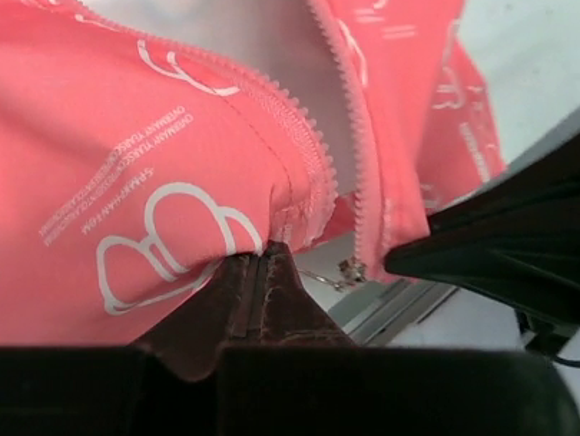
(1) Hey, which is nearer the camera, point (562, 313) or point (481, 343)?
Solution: It's point (562, 313).
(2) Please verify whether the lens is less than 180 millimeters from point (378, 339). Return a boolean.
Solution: false
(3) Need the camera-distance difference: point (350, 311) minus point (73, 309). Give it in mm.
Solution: Roughly 215 millimeters farther from the camera.
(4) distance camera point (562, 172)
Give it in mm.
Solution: It's about 188 millimeters away.
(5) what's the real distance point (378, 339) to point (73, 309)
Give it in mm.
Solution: approx 258 millimeters
